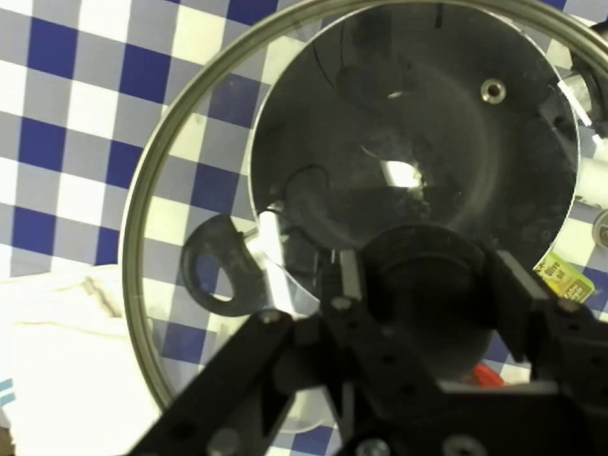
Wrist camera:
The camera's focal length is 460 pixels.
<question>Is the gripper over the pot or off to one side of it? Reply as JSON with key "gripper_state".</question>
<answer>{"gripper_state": "over the pot"}</answer>
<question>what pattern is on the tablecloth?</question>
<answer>It has a blue and white checked pattern.</answer>
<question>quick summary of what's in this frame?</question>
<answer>A robot gripper is holding a clear, metal-rimmed lid over a dark pot on a table, with a white cloth off to the left.</answer>
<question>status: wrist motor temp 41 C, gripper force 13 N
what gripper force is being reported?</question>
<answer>The reported gripper force is 13 N.</answer>
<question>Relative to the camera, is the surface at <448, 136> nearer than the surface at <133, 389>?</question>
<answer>yes</answer>
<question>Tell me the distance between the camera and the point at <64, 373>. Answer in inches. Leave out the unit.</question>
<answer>18.8</answer>
